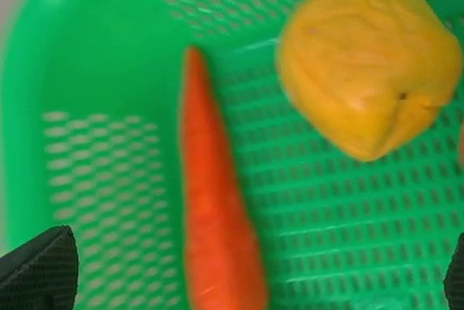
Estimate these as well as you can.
**Suppose the yellow fruit located at (369,64) gets carried past the carrot to its far side. Would it go right or left across the image?**
left

**Suppose a light puff of air blows the carrot slightly toward the camera's right. Do the carrot and the yellow fruit located at (369,64) end up further apart or closer together?**
closer together

**Cropping in from just one edge, from which edge, bottom or top, would the carrot survive longer than the yellow fruit located at (369,64)?**
top

